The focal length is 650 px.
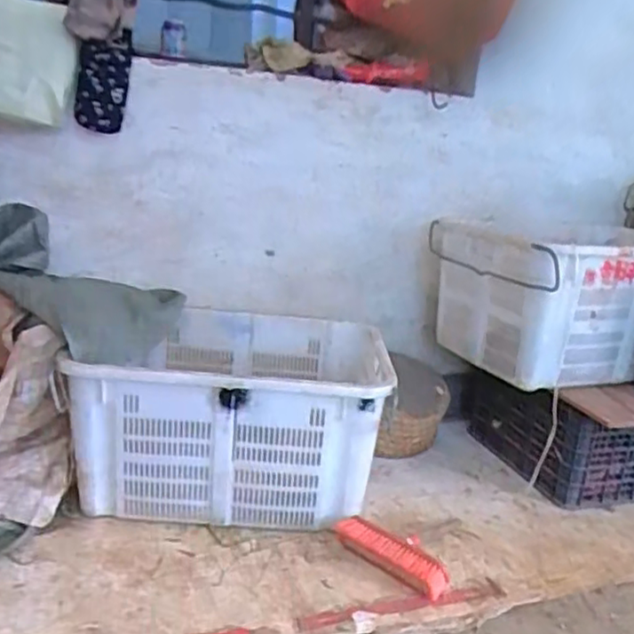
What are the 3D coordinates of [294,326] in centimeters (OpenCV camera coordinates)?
(-5.9, 2.4, 170.1)

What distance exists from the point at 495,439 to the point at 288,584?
893 millimetres

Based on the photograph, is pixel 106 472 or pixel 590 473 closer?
pixel 106 472

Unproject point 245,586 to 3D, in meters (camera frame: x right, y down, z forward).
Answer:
(-0.133, 0.501, 1.213)

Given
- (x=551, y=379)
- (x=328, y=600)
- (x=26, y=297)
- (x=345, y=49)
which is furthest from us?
(x=345, y=49)

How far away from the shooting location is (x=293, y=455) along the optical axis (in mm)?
1323

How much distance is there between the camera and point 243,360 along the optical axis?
67.58 inches

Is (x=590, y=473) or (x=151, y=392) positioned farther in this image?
(x=590, y=473)

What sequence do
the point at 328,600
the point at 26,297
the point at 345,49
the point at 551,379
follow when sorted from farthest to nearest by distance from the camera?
1. the point at 345,49
2. the point at 551,379
3. the point at 26,297
4. the point at 328,600

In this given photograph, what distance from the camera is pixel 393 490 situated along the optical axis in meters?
1.599

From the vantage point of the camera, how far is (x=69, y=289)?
141.9cm

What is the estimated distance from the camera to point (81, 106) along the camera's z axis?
148.6cm

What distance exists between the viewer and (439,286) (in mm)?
1947

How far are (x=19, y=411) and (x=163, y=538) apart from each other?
1.256 ft

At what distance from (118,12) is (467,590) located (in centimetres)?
134.2

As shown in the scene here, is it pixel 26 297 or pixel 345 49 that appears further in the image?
pixel 345 49

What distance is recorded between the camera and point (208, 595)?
46.81 inches

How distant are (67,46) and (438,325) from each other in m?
1.233

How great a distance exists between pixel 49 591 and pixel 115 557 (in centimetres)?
13.3

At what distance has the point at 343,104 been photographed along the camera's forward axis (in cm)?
187.2

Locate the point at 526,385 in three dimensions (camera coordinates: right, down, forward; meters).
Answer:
(0.514, 0.169, 1.602)

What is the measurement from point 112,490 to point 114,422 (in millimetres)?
155

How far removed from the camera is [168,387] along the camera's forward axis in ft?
4.100
